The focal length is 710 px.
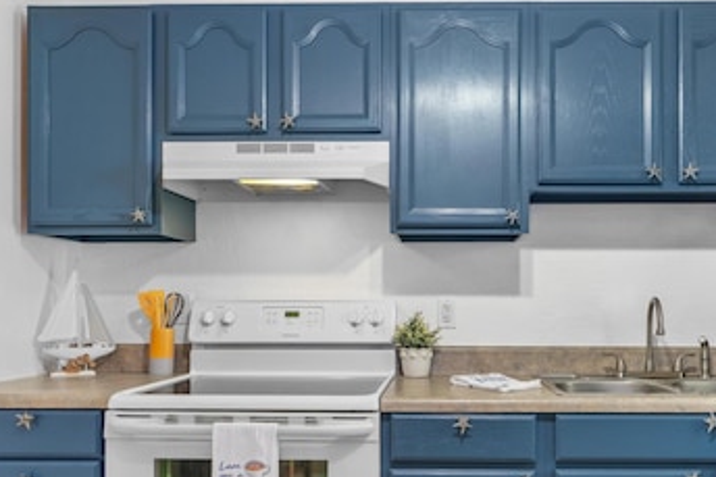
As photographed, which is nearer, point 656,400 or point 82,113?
point 656,400

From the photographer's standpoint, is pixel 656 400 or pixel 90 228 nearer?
pixel 656 400

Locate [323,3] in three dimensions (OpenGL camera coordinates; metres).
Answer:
(-0.11, 0.81, -2.58)

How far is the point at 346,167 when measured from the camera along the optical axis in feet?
7.81

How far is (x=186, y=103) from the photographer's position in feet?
8.30

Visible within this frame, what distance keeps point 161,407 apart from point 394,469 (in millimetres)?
688

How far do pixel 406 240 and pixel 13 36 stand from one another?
151 centimetres

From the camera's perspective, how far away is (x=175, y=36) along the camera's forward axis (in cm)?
255

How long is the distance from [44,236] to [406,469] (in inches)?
62.4

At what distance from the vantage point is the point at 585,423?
193cm

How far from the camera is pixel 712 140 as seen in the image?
2316 mm

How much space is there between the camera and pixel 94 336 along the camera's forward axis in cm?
279

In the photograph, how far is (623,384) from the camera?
243 cm

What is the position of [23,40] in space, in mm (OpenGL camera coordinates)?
(-1146, 673, -2670)

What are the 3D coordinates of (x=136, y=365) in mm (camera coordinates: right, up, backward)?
(-851, -499, -2808)

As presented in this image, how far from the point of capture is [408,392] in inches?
84.7

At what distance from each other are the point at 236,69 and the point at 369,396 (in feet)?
3.99

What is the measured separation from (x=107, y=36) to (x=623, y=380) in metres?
2.15

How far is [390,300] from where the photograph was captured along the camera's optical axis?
2691 mm

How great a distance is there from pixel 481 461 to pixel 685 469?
58 centimetres

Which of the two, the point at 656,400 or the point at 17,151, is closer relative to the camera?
the point at 656,400
